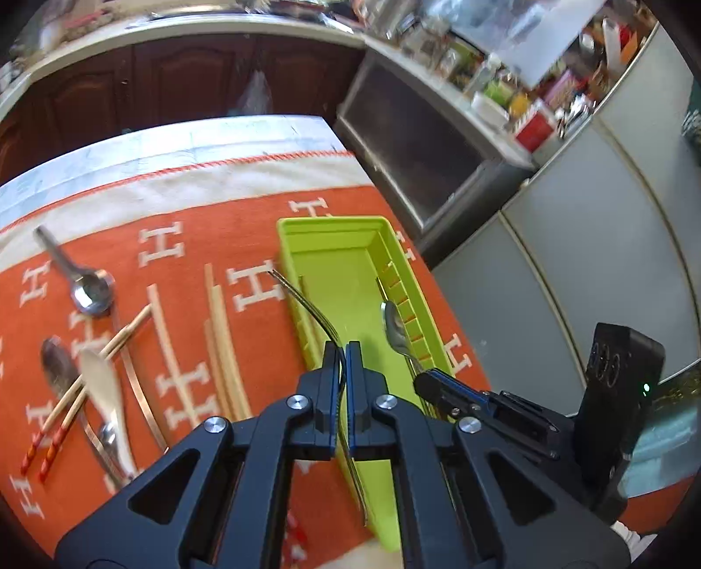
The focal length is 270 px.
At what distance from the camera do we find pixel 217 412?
0.175m

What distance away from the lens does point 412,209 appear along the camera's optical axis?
73.1 cm

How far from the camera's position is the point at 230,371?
7.56 inches

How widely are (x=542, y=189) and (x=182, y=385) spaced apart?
2.189ft

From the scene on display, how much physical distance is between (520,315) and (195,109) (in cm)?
107.2

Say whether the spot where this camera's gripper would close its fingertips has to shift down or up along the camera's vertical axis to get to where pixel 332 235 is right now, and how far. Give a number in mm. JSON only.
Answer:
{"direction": "up", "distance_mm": 76}

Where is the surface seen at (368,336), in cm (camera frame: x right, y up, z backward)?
(2.4, -5.8, -25.4)

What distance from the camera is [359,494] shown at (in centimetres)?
17.5

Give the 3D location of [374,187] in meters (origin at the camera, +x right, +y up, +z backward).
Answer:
(0.046, 0.129, -0.377)

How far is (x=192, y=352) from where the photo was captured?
19.0cm

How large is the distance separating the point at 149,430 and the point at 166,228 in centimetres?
19.2

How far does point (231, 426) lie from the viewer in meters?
0.065

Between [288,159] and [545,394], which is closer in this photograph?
[288,159]

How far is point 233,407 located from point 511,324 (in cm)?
61.9

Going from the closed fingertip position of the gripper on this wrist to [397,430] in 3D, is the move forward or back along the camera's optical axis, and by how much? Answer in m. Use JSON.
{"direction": "back", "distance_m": 0.065}

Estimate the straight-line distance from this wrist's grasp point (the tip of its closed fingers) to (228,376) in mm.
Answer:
116

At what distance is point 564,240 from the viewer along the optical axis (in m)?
0.416

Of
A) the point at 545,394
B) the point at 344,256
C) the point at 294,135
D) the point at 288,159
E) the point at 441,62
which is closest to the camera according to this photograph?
the point at 344,256

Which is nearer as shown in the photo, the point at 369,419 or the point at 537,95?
the point at 369,419

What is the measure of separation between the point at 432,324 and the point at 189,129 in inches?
16.37

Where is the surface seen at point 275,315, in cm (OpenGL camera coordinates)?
(-6.0, -3.5, -23.4)

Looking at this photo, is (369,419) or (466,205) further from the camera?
(466,205)

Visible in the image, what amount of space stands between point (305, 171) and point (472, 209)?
1.554ft

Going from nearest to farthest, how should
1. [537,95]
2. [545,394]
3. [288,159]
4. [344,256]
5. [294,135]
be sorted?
[344,256], [288,159], [294,135], [545,394], [537,95]

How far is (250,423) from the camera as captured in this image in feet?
0.230

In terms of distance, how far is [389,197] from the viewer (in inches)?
31.25

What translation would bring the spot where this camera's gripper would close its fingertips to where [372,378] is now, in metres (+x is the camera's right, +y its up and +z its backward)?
(0.011, -0.003, 0.036)
